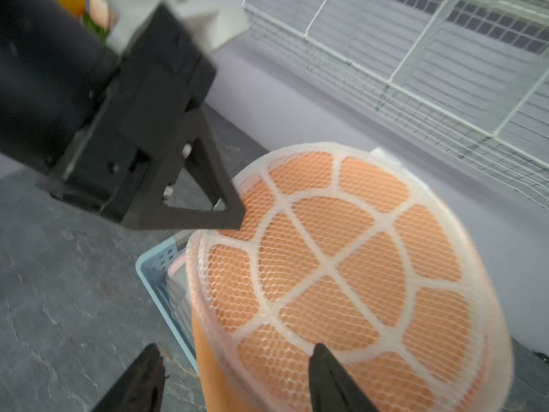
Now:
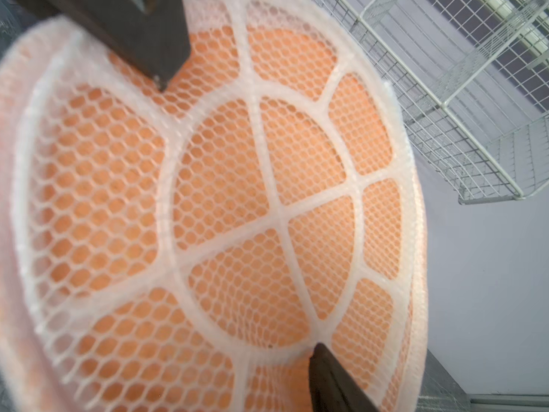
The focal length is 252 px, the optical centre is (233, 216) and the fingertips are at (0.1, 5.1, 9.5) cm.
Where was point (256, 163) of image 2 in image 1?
[300, 241]
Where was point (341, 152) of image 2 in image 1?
[363, 206]
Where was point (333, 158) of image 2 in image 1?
[358, 213]
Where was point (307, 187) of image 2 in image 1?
[344, 237]
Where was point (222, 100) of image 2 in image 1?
[269, 218]
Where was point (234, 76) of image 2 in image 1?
[272, 202]
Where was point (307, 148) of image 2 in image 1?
[335, 215]
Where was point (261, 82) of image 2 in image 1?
[288, 197]
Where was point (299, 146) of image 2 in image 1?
[329, 217]
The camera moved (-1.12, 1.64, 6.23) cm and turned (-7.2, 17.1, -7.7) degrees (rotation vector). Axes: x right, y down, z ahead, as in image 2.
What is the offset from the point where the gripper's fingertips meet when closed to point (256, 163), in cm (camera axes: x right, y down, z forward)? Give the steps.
Same point in image 1: (300, 241)
Lens distortion: small, but non-square pixels can throw off triangulation
Depth by eye ≈ 8.9 cm
Right of the camera = (x - centre x) × depth / focal length = (256 - 233) × 8.9 / 252 = 0.8 cm
Down from the camera = (y - centre y) × depth / focal length = (163 - 216) × 8.9 / 252 = -1.9 cm
Offset = (right, down, depth) - fingertips = (0.8, -1.9, 8.9) - (0.1, 5.1, 9.5) = (0.7, -7.0, -0.6) cm
Between the fingers? no
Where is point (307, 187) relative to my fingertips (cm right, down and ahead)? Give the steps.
Same point in image 1: (344, 237)
Lens distortion: small
With the camera's turn undone = (344, 237) rotated by (7.2, -17.1, 7.7) degrees = (261, 213)
Parallax in x = 261 - 307 = -46 px
Pixels from centre = 261 - 233 = 28 px
Depth = (focal length × move right - pixels from centre × move ahead) / parallax = (252 × (-1.12) - 28 × 6.23) / (-46) = (-282.24 - 174.44) / (-46) = -456.68 / (-46) = 9.9 cm
Right of the camera = (x - centre x) × depth / focal length = (307 - 233) × 9.9 / 252 = 2.9 cm
Down from the camera = (y - centre y) × depth / focal length = (187 - 216) × 9.9 / 252 = -1.1 cm
Offset = (right, down, depth) - fingertips = (2.9, -1.1, 9.9) - (0.1, 5.1, 9.5) = (2.8, -6.2, 0.4) cm
Between the fingers? no
